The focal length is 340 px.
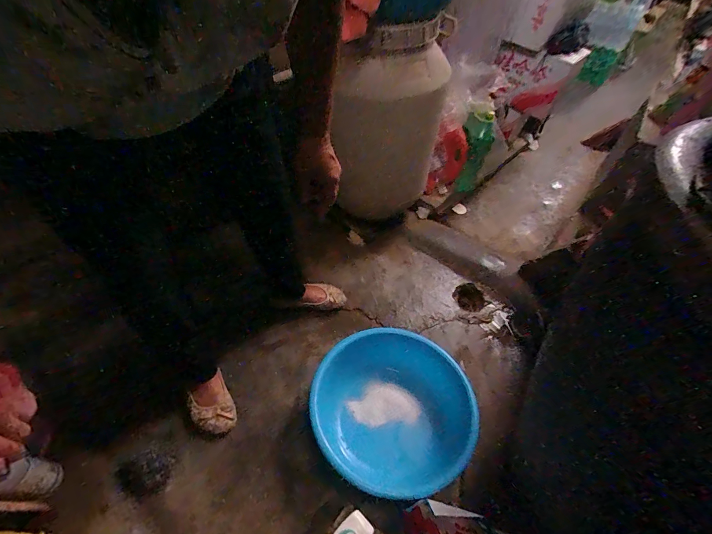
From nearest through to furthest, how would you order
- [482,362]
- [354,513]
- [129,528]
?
[354,513], [129,528], [482,362]

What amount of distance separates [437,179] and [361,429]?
92.1cm

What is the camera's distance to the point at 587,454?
0.78 metres

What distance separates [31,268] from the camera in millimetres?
679

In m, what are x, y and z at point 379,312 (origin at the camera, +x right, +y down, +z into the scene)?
(0.076, 0.146, 1.085)

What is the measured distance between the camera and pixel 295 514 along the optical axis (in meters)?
0.74

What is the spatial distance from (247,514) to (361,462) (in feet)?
0.86

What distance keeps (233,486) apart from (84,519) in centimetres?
26.1

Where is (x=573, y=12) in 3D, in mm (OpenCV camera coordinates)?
(780, -913, 1228)

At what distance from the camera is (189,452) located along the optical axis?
2.494 feet

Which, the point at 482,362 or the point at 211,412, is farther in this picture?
the point at 482,362

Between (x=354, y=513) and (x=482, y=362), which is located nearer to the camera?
(x=354, y=513)

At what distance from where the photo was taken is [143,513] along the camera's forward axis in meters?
0.66

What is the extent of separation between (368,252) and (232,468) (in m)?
0.74

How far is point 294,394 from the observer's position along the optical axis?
925mm

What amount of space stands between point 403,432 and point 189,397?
0.52m

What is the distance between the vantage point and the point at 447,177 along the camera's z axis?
128.8 cm

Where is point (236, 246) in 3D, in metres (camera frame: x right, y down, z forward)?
(-0.350, -0.058, 0.997)

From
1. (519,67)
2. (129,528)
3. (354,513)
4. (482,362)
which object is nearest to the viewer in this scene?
(354,513)

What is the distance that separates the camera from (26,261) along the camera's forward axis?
672mm

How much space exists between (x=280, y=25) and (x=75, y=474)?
3.545ft

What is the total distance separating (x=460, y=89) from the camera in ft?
3.94

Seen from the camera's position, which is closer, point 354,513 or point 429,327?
point 354,513
